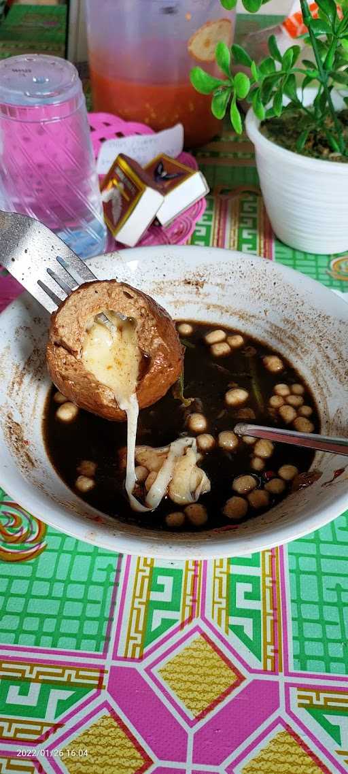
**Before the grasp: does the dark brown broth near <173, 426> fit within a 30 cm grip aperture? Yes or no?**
yes

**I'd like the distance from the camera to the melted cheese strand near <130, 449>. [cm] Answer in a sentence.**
In this image, the depth of the melted cheese strand near <130, 449> is roughly 49 cm.

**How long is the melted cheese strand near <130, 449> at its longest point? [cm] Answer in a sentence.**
The real-world length of the melted cheese strand near <130, 449> comes to approximately 5 cm.

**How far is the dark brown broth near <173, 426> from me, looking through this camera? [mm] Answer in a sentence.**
From the viewpoint of this photo, the dark brown broth near <173, 426> is 517 mm away.

